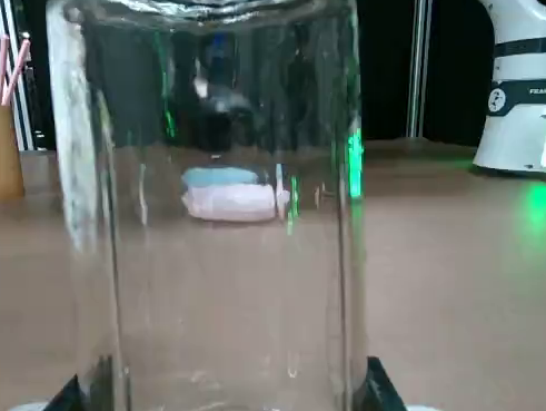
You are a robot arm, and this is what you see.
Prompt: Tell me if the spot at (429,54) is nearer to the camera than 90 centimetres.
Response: No.

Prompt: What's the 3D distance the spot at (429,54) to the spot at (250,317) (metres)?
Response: Around 1.357 metres.

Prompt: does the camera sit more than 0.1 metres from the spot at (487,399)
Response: Yes.

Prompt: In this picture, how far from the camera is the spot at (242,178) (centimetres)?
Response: Around 10.0 centimetres.

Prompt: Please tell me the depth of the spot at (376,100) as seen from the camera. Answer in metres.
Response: Around 1.326 metres.

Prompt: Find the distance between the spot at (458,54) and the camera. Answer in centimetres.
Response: Around 116.8 centimetres.

